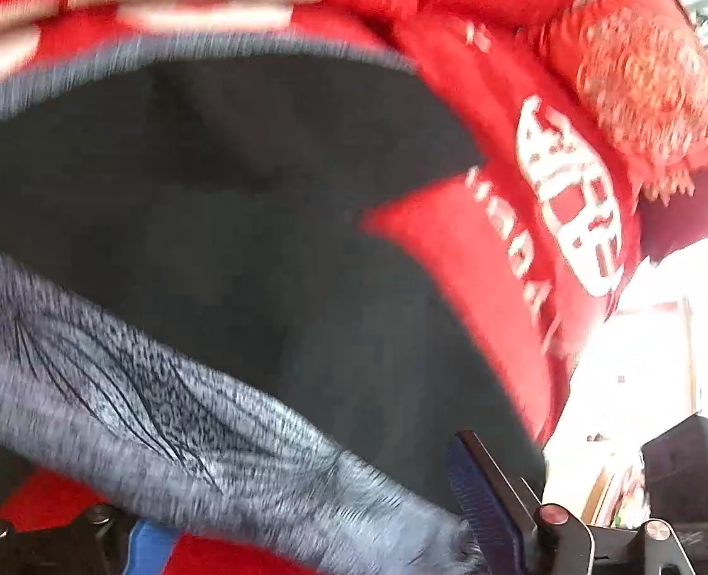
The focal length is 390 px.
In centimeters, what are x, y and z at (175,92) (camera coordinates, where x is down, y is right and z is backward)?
(-10.9, -9.3, -17.6)

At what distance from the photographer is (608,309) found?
483 mm

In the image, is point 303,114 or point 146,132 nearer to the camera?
point 146,132

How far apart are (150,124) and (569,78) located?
0.740 m

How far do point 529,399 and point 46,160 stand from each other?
1.189 ft

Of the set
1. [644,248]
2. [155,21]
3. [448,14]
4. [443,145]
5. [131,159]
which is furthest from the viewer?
[644,248]

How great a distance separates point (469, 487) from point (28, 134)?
22.3 cm

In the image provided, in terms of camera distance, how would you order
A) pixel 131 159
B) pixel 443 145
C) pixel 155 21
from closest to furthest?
pixel 131 159, pixel 155 21, pixel 443 145

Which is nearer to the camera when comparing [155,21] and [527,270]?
[155,21]

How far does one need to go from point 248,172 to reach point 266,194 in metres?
0.016

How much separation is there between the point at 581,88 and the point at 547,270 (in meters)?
0.494

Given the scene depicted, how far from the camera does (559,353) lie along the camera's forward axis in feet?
1.141

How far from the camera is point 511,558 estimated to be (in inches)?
2.33

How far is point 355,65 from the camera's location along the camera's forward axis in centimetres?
27.7

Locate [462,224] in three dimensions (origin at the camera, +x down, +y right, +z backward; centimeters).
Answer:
(-5.1, 8.6, -29.7)

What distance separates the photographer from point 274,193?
0.632ft

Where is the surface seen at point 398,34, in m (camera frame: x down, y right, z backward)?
(-0.275, 0.052, -0.355)

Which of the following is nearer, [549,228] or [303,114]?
[303,114]

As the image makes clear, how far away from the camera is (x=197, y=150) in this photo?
0.176 m

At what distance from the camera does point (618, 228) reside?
526mm

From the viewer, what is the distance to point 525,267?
334mm

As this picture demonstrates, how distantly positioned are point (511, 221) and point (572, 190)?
0.181 meters

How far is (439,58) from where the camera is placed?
1.234 feet
